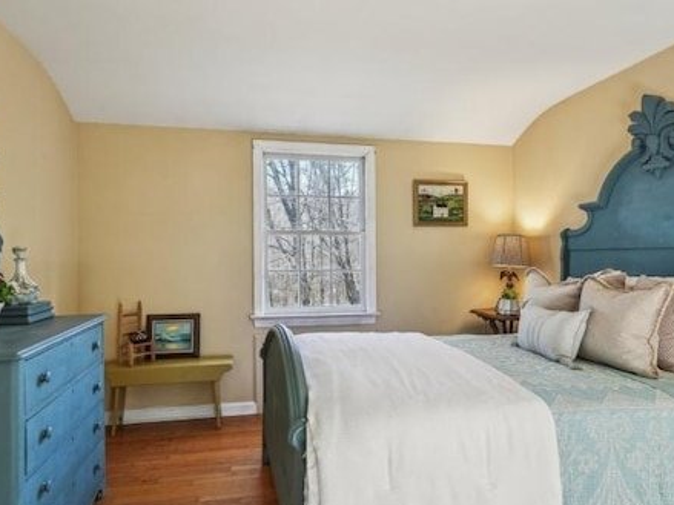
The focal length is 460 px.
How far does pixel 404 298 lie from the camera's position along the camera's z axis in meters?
3.87

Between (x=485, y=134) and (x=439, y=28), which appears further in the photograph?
(x=485, y=134)

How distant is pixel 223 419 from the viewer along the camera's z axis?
3.47 m

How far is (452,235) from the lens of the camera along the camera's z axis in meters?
3.95

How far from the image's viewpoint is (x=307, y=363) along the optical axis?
6.57 feet

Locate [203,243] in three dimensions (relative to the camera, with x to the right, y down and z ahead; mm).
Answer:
(-1035, -66, 3583)

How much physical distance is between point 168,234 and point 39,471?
2.17m

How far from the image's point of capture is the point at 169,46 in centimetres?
266

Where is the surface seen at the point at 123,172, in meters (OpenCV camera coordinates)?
(-1.59, -0.59, 3.49)

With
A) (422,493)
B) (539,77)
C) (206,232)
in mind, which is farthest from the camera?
(206,232)

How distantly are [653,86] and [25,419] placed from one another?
341 centimetres

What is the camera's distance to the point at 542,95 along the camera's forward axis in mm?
3332

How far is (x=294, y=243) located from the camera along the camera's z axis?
3807 millimetres

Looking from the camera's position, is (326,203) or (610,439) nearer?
(610,439)

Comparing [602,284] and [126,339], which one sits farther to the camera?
[126,339]

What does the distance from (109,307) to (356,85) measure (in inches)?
95.0

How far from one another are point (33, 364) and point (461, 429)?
1448 millimetres

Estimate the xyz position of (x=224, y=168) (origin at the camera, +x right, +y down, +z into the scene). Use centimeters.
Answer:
(-87, -66, 364)

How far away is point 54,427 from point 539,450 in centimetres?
176

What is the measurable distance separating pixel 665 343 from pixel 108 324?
3.49 meters

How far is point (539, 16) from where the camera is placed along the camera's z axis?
91.4 inches

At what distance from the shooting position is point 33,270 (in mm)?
2678

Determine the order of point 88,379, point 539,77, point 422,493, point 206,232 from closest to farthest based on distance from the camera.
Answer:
1. point 422,493
2. point 88,379
3. point 539,77
4. point 206,232
